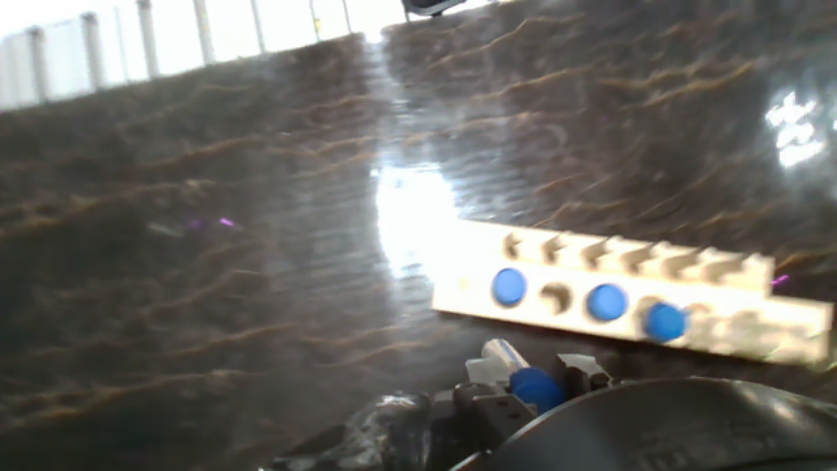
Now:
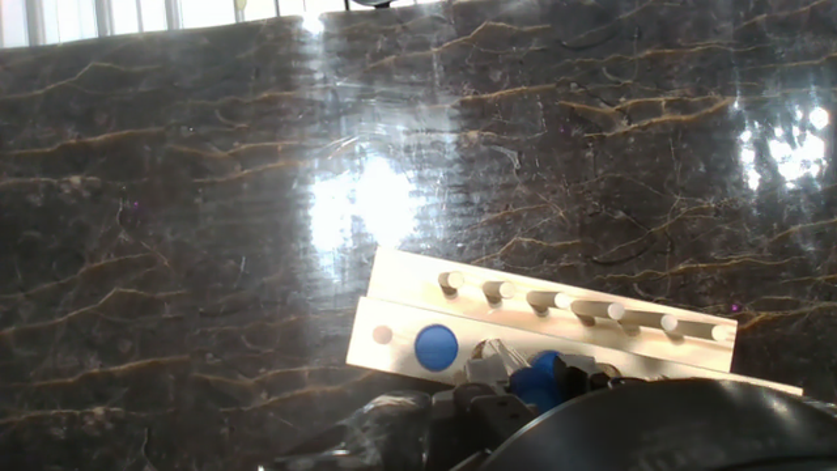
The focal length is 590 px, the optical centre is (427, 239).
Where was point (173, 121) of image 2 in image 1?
[269, 128]
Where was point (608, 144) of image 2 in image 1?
[644, 113]
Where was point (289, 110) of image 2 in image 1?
[365, 111]
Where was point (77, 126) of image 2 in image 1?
[193, 139]
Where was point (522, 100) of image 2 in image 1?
[564, 82]
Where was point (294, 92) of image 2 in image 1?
[368, 95]
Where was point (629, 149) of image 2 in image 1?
[663, 116]
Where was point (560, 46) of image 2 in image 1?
[593, 33]
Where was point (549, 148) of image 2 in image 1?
[592, 122]
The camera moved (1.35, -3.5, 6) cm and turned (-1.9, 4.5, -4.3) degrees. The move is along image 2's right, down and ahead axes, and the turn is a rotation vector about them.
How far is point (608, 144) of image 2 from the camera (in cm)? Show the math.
In image 1: (644, 113)
Lens distortion: small
Corrected for the turn = (644, 113) rotated by (1.9, -4.5, 4.3) degrees = (603, 111)
Shift in y = 111 - 144 = -33 px
Pixels from centre = 111 - 239 = -128 px
Depth = (focal length * move down - pixels from centre * move ahead) / shift = (590 * (-3.5) - (-128) * 6) / (-33) = (-2065 - (-768)) / (-33) = -1297 / (-33) = 39.3 cm
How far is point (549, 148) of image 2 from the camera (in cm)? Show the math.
In image 1: (592, 122)
Lens distortion: small
Corrected for the turn = (592, 122) rotated by (1.9, -4.5, 4.3) degrees = (553, 115)
Shift in y = 115 - 148 = -33 px
Pixels from centre = 115 - 239 = -124 px
Depth = (focal length * move down - pixels from centre * move ahead) / shift = (590 * (-3.5) - (-124) * 6) / (-33) = (-2065 - (-744)) / (-33) = -1321 / (-33) = 40.0 cm
